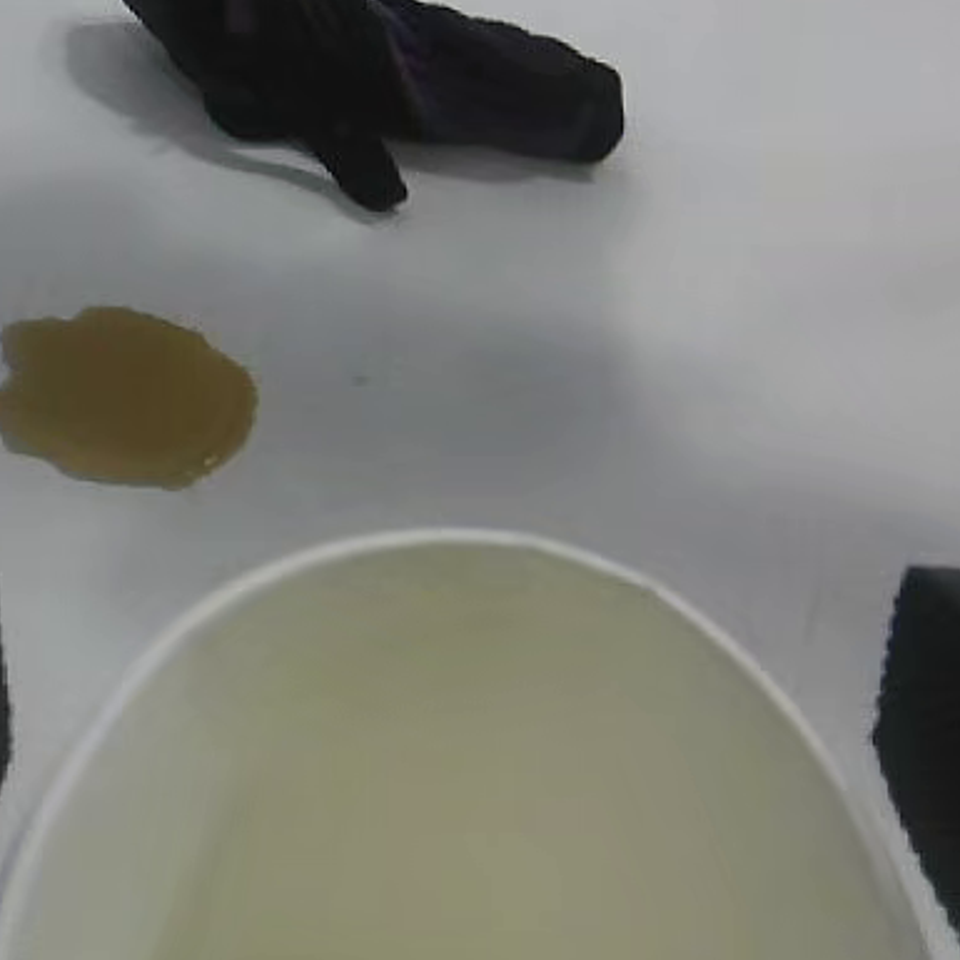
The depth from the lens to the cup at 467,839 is 14.5 cm.
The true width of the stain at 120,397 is 4.7 cm.
